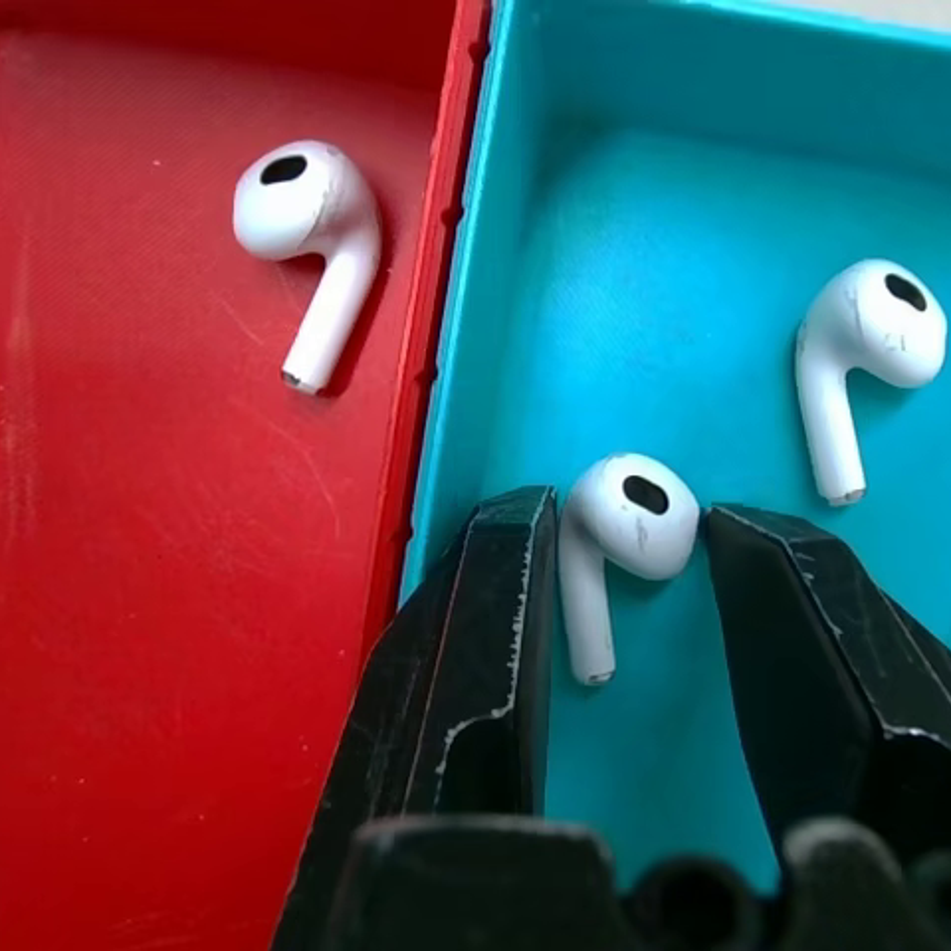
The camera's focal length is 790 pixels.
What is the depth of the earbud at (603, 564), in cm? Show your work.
Real span ≈ 2.5 cm
Opposite edges: (565, 622), (667, 468)
Span in the image = sqrt((667 - 565)^2 + (622 - 468)^2) = 185 px
Depth = focal length * real span / span in the image = 790 * 2.5 / 185 = 10.7 cm
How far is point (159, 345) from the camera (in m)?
0.115
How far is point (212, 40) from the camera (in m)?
0.108
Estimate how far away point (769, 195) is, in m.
0.109
